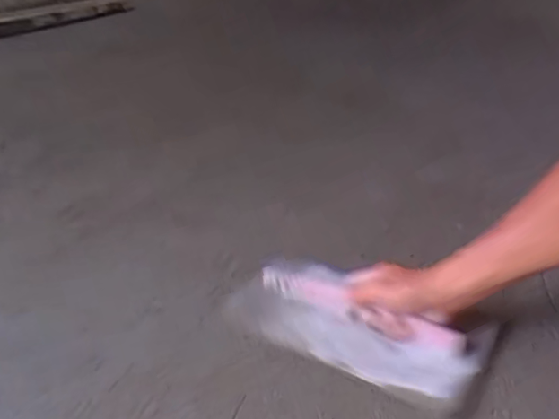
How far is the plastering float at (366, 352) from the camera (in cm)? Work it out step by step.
Endpoints: (233, 292), (478, 375)
Physical size ≈ 31.5 cm
Size in the image = sqrt((478 - 233)^2 + (375 - 292)^2) = 259 px
Focal length ≈ 530 px
Distance from the camera = focal length * physical size / size in the image = 530 * 31.5 / 259 = 64.5 cm
